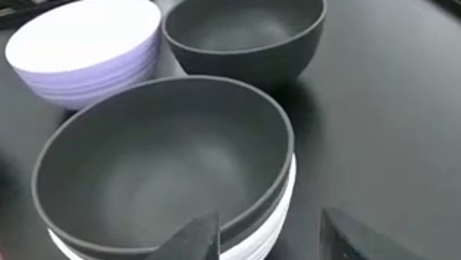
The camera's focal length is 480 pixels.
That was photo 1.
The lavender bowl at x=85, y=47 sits 506 millimetres from the camera.
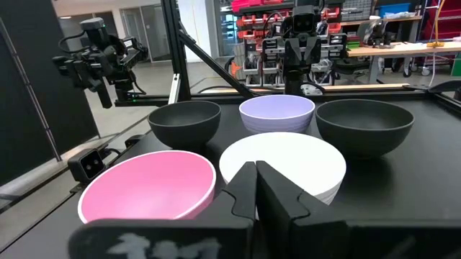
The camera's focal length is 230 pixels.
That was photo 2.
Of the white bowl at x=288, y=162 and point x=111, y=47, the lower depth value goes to the white bowl at x=288, y=162.
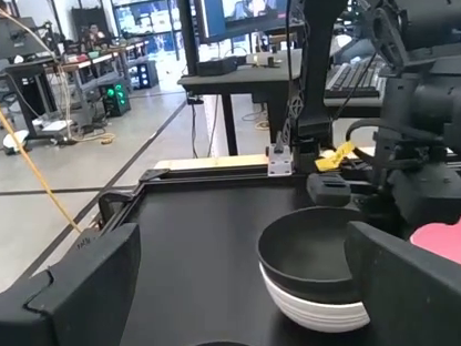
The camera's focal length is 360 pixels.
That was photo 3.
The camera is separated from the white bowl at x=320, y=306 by 353 millimetres.
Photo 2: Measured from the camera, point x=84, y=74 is 625 millimetres away.
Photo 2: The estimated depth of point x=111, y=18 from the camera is 4785 millimetres.
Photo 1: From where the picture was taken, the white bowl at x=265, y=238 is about 245 millimetres away.
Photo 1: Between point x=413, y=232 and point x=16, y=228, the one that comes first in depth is point x=413, y=232.
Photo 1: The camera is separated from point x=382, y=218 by 321 millimetres.
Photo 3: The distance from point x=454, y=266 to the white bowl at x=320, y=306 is 300 millimetres.
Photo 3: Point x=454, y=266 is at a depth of 77 millimetres.
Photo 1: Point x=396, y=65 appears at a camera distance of 459 millimetres.
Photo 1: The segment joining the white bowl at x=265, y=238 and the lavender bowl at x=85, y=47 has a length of 343 millimetres.
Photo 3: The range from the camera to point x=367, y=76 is 1172 millimetres.
